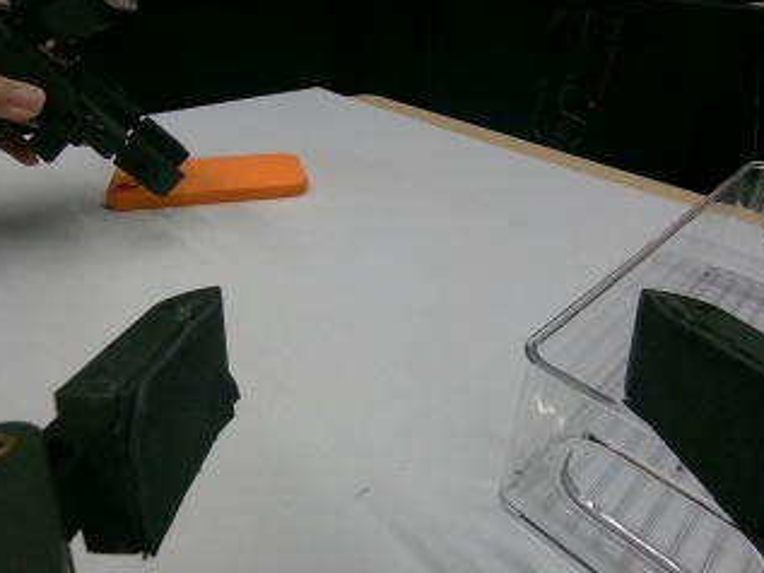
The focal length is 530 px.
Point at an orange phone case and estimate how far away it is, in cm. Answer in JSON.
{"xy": [256, 176], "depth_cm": 42.6}
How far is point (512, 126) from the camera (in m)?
1.737
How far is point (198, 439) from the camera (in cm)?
8.3
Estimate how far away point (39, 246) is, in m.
0.343
